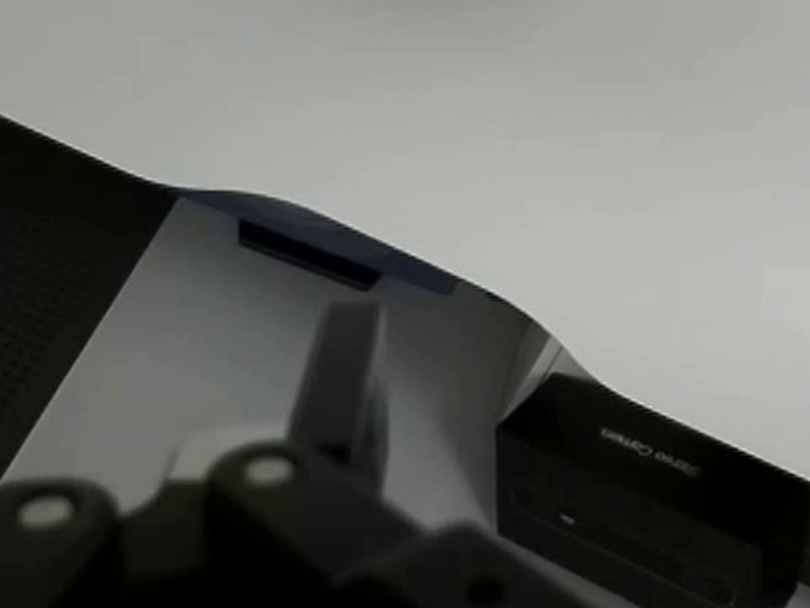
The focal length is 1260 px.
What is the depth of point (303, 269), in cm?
102.7
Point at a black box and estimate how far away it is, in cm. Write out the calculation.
Pixel: (667, 516)
Edges: (497, 437), (797, 579)
Apparent size = sqrt((797 - 497)**2 + (579 - 437)**2) = 332 px
Real size ~ 22.1 cm
Distance from the camera = focal length * real size / apparent size = 1260 * 22.1 / 332 = 83.9 cm
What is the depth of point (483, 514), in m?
0.946
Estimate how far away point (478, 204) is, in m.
0.595
